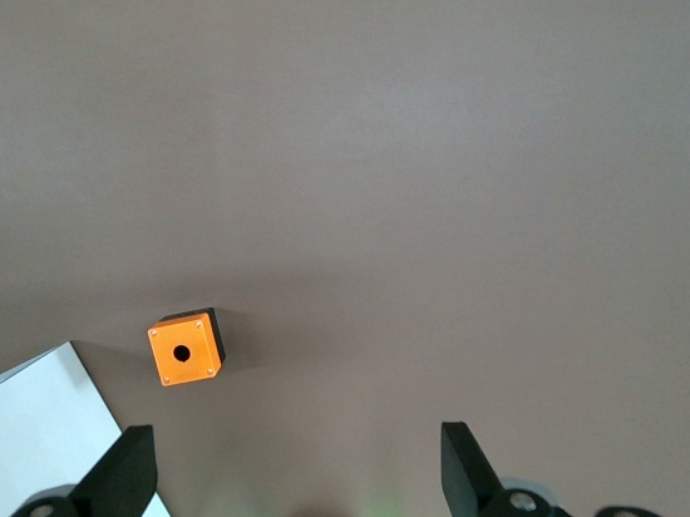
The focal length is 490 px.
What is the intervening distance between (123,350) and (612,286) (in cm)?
68.1

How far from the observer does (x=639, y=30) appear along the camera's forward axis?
0.614m

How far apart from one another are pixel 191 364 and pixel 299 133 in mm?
326

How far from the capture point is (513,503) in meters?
0.105

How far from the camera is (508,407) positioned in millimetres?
697

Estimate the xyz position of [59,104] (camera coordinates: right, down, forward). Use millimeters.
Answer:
(-371, -200, 614)

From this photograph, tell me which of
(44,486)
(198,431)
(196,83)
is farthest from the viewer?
(198,431)

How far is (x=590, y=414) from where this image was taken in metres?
0.701

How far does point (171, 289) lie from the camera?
0.657 metres

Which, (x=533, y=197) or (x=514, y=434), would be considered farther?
(x=514, y=434)

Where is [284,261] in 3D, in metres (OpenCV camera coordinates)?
(-0.083, 0.004, 0.655)

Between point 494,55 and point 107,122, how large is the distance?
50.6 cm

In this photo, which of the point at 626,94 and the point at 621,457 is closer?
the point at 626,94

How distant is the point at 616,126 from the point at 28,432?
0.795 metres

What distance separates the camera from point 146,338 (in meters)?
0.666

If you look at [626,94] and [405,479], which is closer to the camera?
[626,94]

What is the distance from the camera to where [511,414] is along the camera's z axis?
69.8 centimetres

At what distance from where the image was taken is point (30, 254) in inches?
25.35

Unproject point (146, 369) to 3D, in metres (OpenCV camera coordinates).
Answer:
(-0.280, 0.156, 0.674)

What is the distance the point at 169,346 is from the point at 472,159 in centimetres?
45.6

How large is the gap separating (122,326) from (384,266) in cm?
37.2

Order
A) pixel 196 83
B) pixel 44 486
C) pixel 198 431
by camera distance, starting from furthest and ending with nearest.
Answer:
1. pixel 198 431
2. pixel 196 83
3. pixel 44 486

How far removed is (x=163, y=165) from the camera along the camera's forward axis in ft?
2.065
